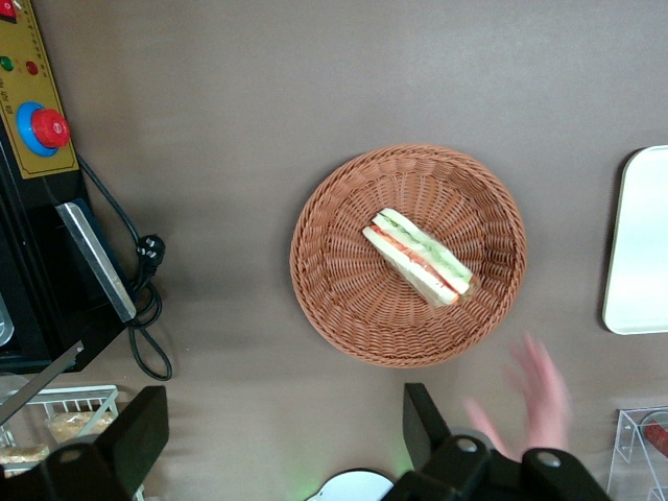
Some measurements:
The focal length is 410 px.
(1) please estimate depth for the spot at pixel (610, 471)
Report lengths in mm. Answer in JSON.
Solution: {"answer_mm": 675}
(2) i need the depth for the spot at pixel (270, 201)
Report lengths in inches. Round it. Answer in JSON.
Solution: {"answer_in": 21}
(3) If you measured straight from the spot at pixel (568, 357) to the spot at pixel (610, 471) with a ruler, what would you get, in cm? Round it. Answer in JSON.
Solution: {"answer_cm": 24}
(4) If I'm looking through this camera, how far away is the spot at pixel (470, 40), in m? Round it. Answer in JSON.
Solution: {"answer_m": 0.47}
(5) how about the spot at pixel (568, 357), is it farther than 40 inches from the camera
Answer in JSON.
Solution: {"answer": false}
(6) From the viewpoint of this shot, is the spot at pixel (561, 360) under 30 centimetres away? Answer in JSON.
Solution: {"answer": false}
